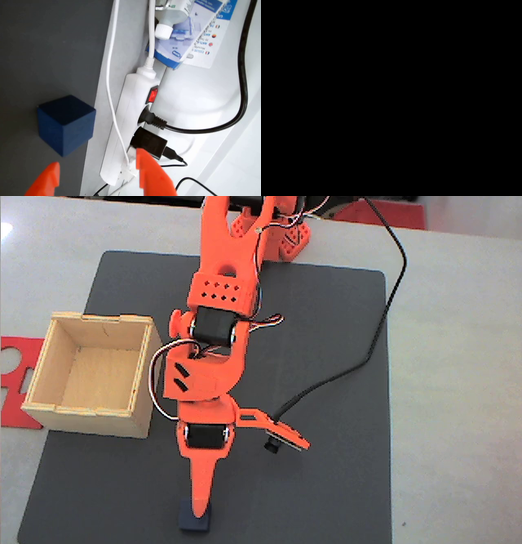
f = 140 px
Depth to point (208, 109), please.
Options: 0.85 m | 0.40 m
0.40 m

